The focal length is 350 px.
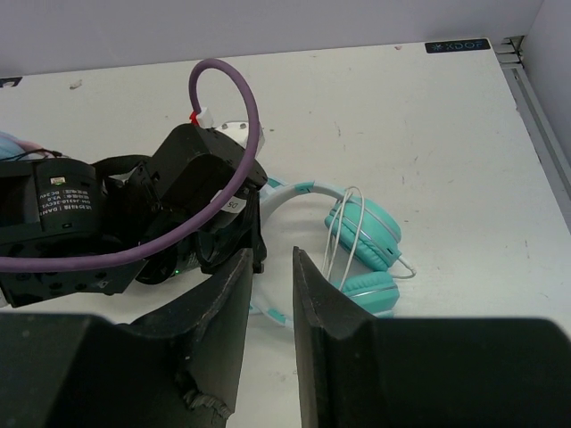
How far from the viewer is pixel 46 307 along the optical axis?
0.47 meters

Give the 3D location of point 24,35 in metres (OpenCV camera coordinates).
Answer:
(-0.533, -0.375, 0.705)

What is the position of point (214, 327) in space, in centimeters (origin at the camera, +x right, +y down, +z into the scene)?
(-1.7, 2.6, 8.2)

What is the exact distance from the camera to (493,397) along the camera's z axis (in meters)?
0.03

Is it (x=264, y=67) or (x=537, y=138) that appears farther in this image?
(x=264, y=67)

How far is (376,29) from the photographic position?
2.132 feet

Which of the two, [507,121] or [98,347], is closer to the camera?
[98,347]

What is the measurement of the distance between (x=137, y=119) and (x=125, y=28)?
193 millimetres

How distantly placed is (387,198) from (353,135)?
0.13 metres

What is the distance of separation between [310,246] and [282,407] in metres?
0.19

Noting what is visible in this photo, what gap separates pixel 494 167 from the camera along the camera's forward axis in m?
0.49

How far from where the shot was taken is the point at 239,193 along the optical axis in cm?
24.1

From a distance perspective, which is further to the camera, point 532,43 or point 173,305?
point 532,43

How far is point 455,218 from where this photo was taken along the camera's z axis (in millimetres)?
456

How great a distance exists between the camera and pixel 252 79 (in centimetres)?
66.5

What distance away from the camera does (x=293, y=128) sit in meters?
0.58

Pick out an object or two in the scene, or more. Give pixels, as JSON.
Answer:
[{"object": "thin whitish cable", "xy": [337, 217]}]

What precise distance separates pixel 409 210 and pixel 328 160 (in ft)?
0.47
